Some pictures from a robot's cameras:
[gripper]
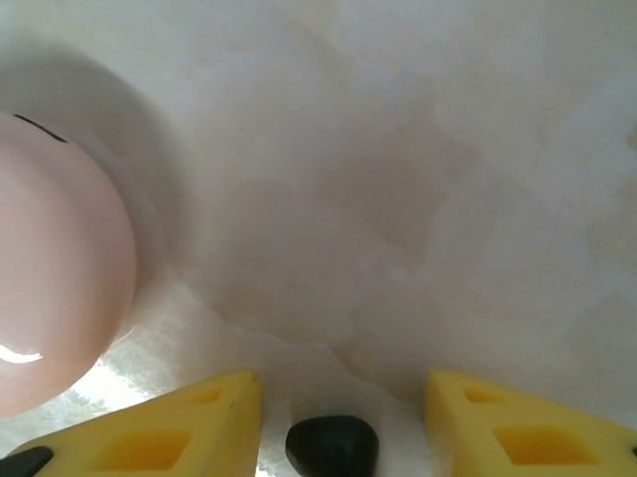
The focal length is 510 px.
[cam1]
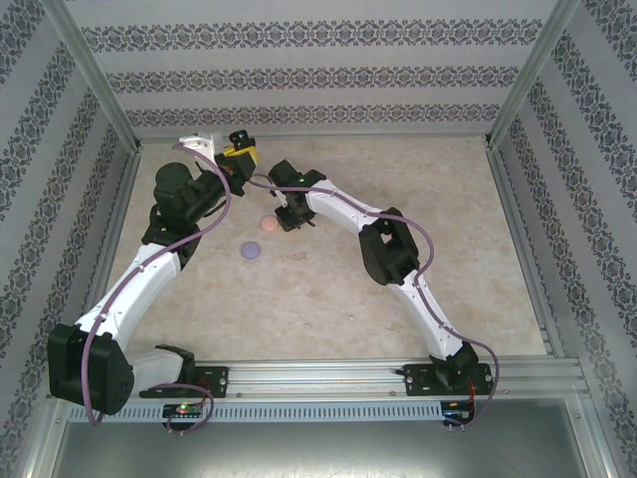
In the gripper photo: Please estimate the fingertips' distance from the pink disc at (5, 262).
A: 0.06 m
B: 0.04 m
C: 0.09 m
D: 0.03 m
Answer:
A
